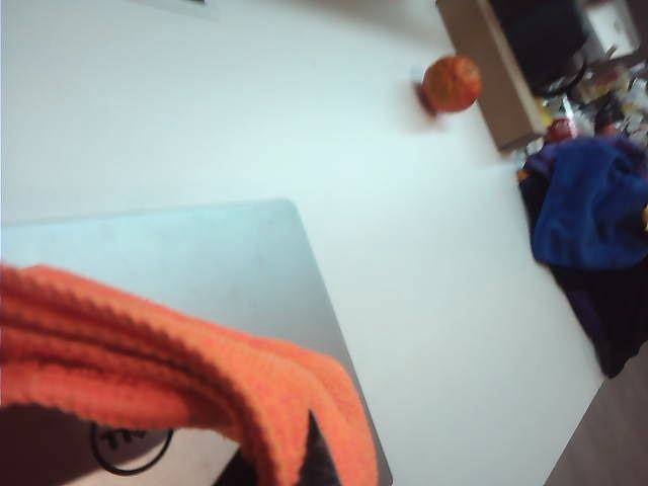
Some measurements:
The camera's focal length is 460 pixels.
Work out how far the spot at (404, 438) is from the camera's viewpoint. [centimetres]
~38.8 cm

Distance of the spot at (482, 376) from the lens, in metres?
~0.509 m

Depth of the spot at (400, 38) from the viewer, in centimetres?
~66.5 cm

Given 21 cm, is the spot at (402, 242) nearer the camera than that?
no

